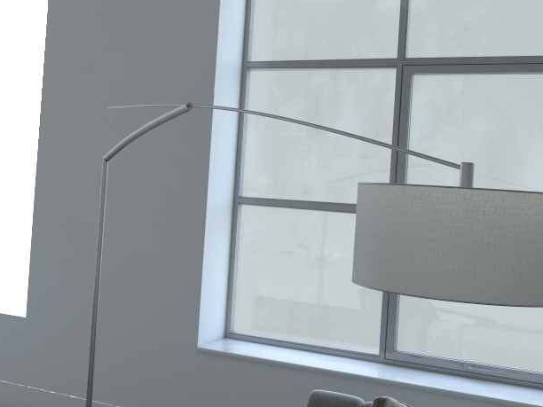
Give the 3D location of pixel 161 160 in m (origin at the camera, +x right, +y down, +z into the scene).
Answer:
(-0.61, -0.24, 4.28)

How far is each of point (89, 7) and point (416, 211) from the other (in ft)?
11.5

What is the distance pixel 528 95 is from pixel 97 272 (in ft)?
57.6

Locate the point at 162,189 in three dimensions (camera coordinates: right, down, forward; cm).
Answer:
(-59, -8, 427)

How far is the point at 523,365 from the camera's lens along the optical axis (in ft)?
60.2

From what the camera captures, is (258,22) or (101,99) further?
(258,22)

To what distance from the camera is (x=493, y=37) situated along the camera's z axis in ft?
62.4

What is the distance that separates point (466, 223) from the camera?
141cm

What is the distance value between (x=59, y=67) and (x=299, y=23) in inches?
519

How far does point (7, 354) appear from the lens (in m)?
4.68

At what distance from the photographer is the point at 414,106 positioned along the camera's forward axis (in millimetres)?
17836

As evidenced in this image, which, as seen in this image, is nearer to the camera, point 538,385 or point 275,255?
point 538,385

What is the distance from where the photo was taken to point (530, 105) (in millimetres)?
19184

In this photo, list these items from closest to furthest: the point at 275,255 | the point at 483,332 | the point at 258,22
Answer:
the point at 275,255
the point at 258,22
the point at 483,332

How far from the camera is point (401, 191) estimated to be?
1.47m

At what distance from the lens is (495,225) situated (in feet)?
4.61

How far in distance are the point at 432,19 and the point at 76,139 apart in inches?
607

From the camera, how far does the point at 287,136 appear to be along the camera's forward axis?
54.2 feet

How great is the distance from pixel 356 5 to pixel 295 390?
15.2 m

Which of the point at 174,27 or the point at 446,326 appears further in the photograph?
the point at 446,326

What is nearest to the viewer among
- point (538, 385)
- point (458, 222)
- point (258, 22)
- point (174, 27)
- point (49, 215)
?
point (458, 222)

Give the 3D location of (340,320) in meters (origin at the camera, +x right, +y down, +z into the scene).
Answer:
(1.44, 2.47, 16.90)

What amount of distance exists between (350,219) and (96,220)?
13.1 meters
